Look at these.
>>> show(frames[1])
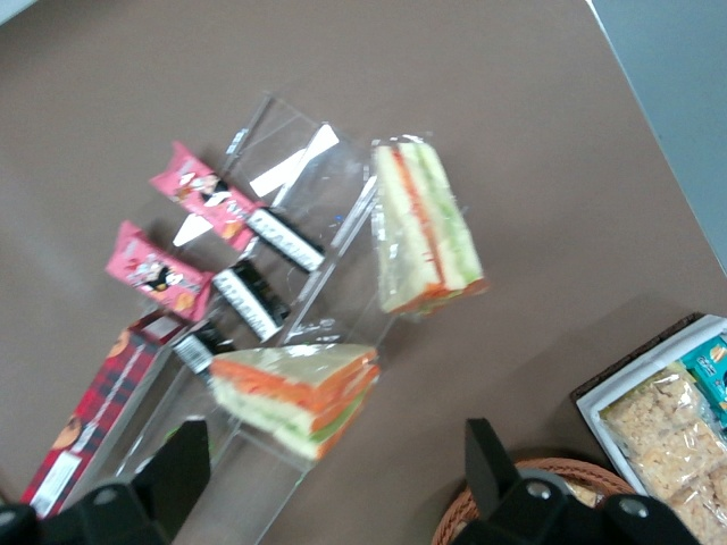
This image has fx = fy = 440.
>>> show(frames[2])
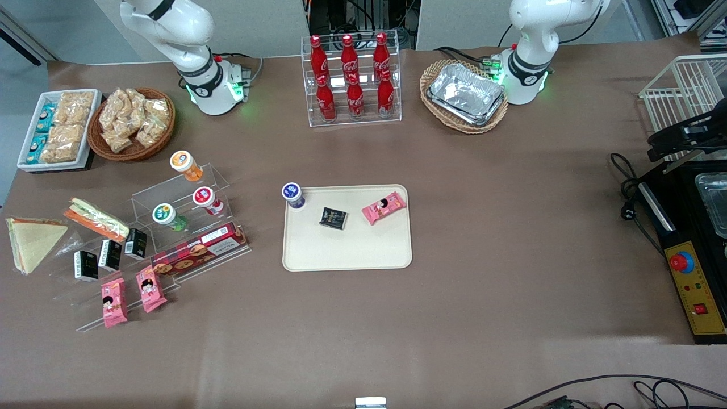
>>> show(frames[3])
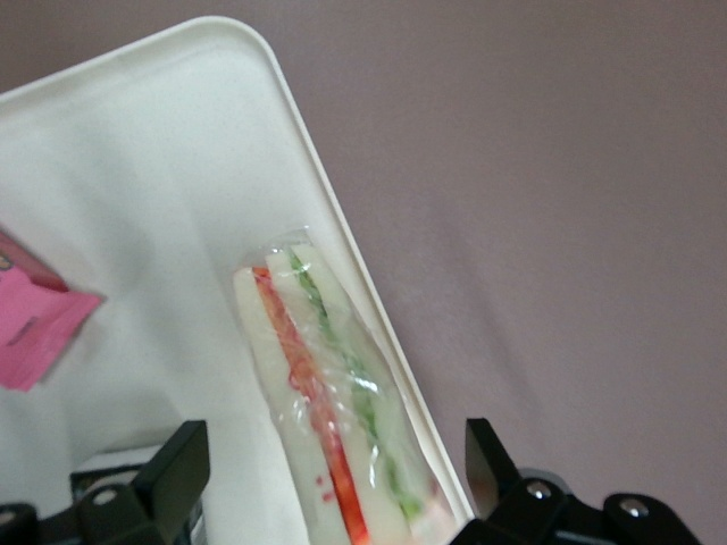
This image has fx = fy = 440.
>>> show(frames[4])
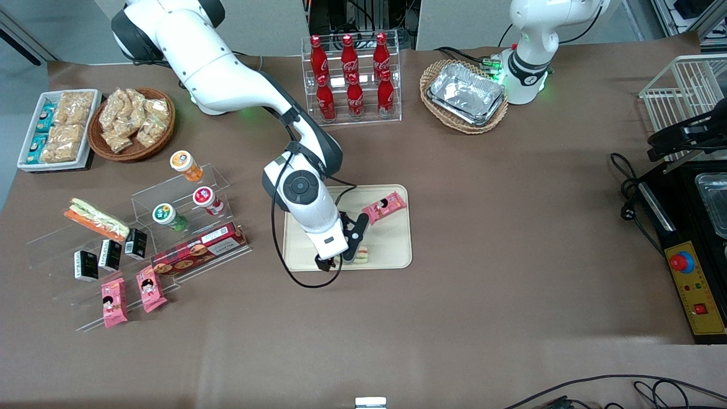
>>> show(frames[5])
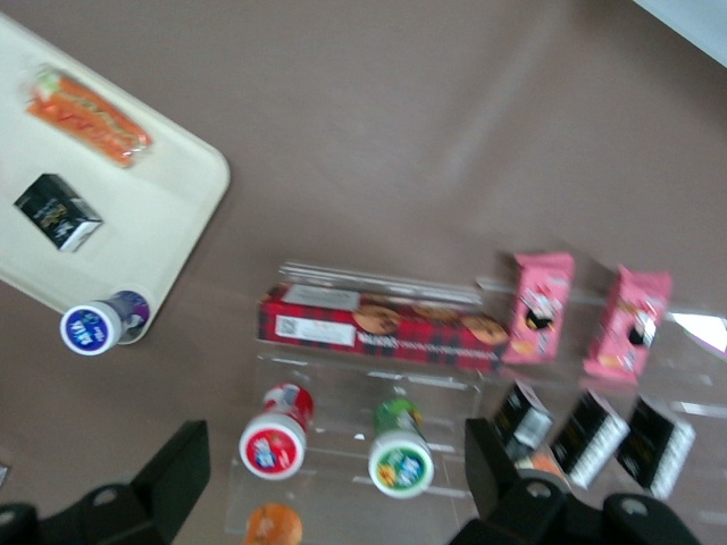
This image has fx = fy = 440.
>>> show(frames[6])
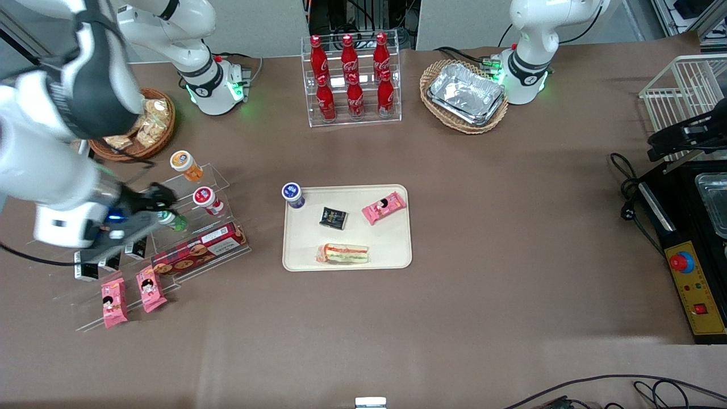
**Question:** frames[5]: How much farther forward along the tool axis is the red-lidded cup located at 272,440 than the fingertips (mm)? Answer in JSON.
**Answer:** {"result_mm": 202}

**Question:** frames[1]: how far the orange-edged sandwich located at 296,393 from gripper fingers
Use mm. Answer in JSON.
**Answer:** {"result_mm": 167}

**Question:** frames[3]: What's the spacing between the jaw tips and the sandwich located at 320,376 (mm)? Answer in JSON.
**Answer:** {"result_mm": 36}

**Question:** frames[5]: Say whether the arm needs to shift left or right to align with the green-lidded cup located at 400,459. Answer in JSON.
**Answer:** {"result": "right"}

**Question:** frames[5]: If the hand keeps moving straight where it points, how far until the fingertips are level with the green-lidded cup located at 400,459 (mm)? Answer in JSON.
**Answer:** {"result_mm": 203}

